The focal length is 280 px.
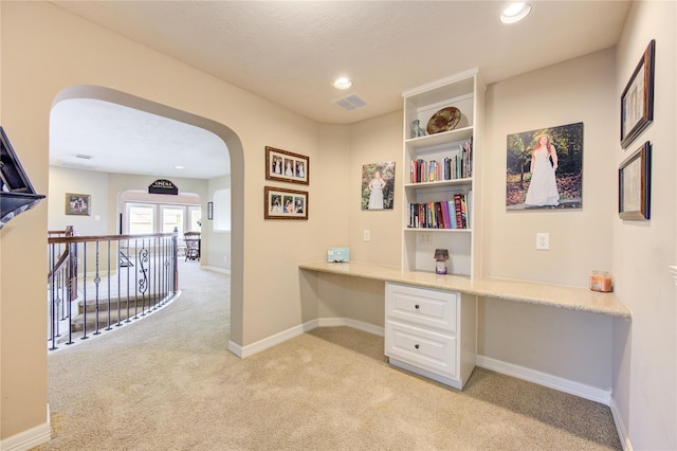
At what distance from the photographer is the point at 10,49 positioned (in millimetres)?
1438

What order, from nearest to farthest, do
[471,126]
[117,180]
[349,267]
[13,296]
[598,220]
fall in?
[13,296], [598,220], [471,126], [349,267], [117,180]

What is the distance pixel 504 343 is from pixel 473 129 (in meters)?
1.76

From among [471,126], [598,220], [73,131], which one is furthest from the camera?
[73,131]

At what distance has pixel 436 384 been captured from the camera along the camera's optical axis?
2.15 m

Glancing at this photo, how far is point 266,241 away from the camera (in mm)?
2785

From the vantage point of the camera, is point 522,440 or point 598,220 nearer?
point 522,440

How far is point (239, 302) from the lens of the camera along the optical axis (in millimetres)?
2643

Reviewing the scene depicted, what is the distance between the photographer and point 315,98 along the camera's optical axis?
2754 millimetres

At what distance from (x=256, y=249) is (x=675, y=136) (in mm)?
2661

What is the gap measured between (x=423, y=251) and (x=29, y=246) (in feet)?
9.22

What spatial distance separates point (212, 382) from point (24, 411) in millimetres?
990

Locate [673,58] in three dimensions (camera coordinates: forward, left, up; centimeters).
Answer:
(101, -120, 60)

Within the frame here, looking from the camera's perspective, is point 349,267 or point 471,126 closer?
point 471,126

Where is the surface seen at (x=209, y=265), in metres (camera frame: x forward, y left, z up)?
(7.66, 3.49, -1.08)

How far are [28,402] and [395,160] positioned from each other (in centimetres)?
321

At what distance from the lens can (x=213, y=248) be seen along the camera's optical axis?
7578 mm

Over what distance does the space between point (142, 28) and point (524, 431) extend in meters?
3.38

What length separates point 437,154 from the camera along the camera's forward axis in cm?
268

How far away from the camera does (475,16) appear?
5.37ft

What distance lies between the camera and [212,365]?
7.97 feet

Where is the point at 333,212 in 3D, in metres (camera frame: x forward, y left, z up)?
(3.40, 0.06, 0.16)

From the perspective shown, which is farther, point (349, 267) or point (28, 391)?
point (349, 267)
